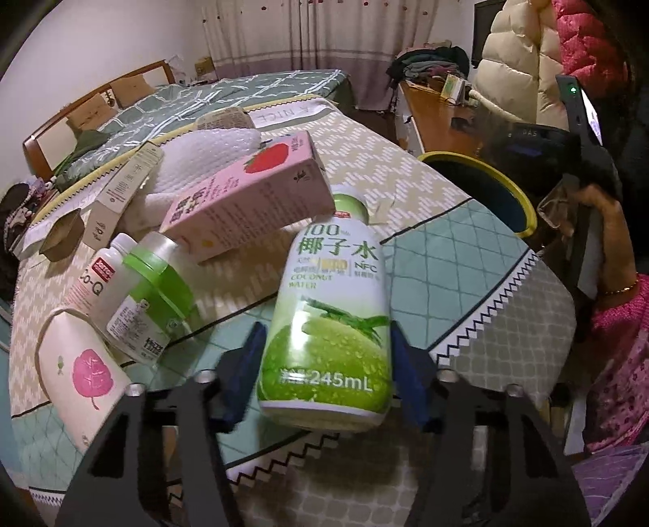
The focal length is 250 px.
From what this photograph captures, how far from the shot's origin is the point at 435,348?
0.14m

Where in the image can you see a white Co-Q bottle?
(102, 276)

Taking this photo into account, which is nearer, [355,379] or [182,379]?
[355,379]

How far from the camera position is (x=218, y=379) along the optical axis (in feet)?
0.24

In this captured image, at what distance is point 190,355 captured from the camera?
13.3 cm

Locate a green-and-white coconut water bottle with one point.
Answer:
(329, 284)

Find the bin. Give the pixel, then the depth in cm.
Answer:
(523,203), 32.9 cm

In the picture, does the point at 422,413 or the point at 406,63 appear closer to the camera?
the point at 422,413

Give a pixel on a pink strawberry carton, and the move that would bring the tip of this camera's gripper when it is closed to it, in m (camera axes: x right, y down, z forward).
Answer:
(252,195), offset (-0.040, -0.077, 0.006)

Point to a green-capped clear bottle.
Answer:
(158, 280)

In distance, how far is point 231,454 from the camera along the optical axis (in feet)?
0.32

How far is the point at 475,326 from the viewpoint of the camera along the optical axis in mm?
145

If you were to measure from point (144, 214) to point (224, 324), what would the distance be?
0.487 feet

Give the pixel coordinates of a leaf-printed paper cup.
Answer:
(81, 377)

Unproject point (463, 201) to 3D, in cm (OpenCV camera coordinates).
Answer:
(15.3, -7.1, 23.2)

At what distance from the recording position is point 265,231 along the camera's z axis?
0.16m

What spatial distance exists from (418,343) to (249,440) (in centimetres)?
11.4

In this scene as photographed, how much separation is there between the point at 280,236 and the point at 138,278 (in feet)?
0.37

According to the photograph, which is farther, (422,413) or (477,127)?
(477,127)

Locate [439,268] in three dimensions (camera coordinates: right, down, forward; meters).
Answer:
(0.089, 0.001, 0.176)

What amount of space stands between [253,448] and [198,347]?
71 mm

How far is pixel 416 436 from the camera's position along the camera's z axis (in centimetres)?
10.5

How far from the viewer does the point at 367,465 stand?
9.7 cm
